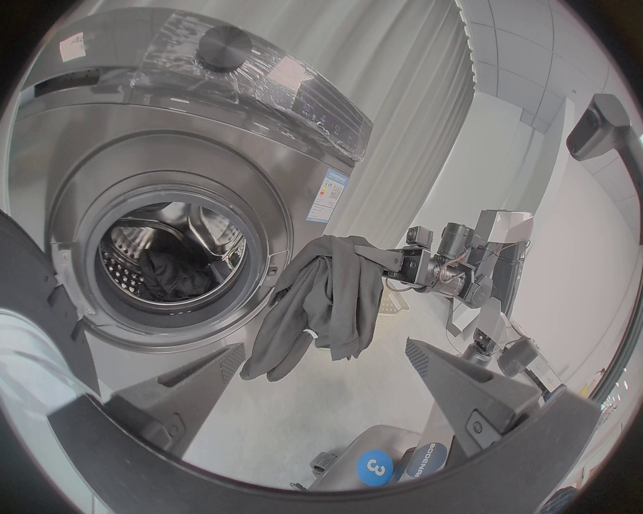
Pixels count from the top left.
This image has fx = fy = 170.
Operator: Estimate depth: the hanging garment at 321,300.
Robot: 22.2 cm
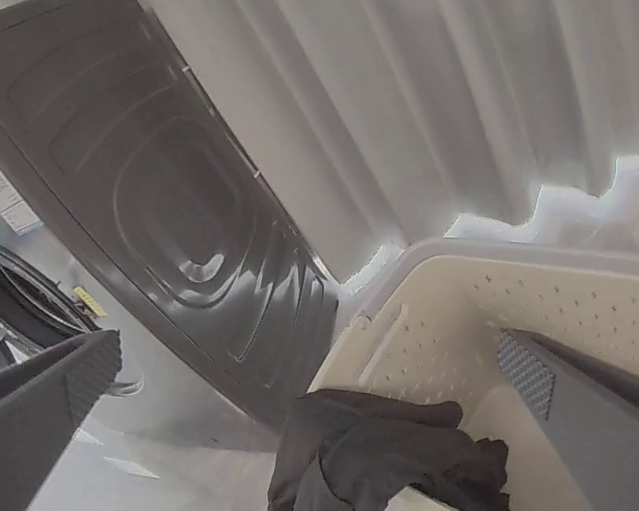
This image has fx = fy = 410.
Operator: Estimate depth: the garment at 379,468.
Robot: 32.7 cm
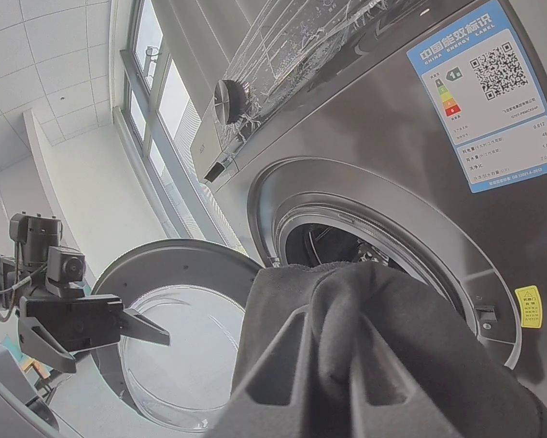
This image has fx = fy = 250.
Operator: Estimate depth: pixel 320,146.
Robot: 23.2 cm
